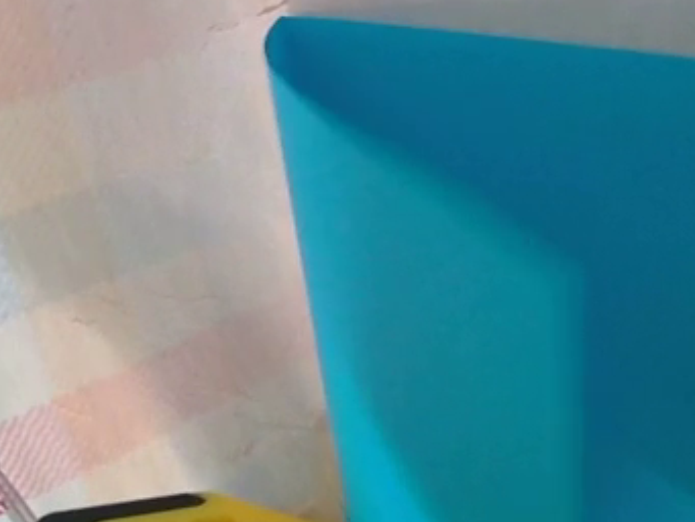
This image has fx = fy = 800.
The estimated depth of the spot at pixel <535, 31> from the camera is 9.3 centimetres.
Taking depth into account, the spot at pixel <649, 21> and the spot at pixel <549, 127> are 1.6 centimetres apart.
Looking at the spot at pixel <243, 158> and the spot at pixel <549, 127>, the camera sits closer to the spot at pixel <549, 127>.
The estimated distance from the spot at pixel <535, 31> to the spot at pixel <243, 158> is 7.5 centimetres.
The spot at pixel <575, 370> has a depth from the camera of 9.3 centimetres.
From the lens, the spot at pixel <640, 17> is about 8.2 centimetres away.
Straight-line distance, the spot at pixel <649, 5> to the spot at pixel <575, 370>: 4.1 centimetres.
